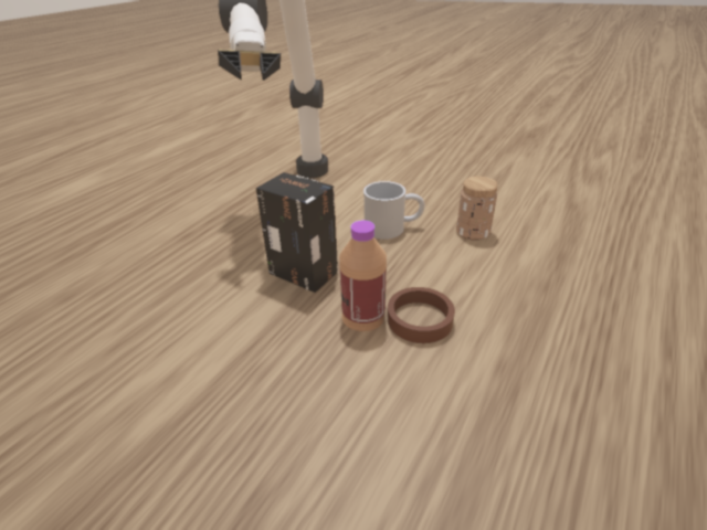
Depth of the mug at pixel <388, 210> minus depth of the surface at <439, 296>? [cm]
13.7 cm
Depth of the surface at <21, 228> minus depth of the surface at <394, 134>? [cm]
-37.7 cm
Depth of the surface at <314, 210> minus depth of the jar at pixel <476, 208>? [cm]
-14.5 cm
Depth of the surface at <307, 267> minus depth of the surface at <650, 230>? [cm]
-15.2 cm
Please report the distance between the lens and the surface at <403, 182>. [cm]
102.6 cm
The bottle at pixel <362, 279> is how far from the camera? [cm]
59.0 cm
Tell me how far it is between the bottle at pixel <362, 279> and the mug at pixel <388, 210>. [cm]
24.7 cm
